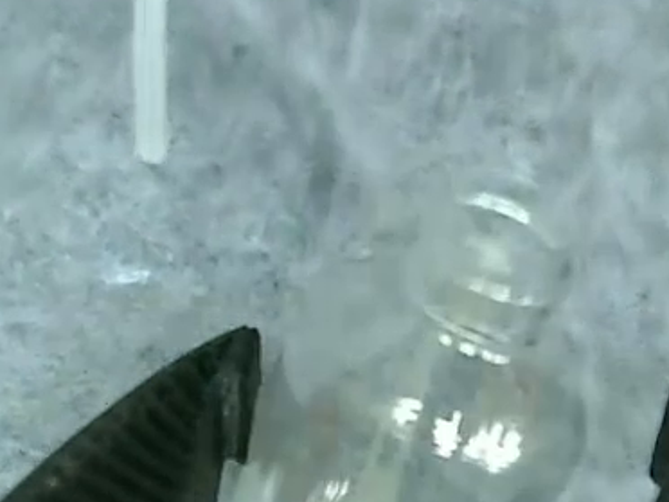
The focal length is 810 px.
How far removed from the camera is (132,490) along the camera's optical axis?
0.094 metres

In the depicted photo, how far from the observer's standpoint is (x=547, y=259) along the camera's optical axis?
118 mm

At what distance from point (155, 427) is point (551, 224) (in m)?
0.060

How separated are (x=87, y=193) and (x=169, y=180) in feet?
0.041

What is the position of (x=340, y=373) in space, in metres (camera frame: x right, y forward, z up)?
(0.001, 0.124, -0.019)

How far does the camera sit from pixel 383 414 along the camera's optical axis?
0.126 metres

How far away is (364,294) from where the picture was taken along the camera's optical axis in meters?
0.121

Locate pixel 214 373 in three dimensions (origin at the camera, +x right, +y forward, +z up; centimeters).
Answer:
(-1.7, 11.5, -1.7)

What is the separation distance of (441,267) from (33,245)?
2.41 inches

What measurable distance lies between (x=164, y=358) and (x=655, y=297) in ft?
0.251

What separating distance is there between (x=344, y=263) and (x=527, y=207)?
2.8 cm

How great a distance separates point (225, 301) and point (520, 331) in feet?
0.149

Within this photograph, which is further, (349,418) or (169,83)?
(349,418)

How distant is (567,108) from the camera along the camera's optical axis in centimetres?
10.5

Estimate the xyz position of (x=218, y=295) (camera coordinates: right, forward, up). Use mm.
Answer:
(-18, 125, -7)

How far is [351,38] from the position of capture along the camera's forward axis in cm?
10.1

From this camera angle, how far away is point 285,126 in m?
0.109

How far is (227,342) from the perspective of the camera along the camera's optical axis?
0.123 meters

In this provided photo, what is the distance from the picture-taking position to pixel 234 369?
0.384 ft

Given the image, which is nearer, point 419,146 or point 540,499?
point 419,146

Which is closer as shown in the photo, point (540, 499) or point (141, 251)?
point (141, 251)
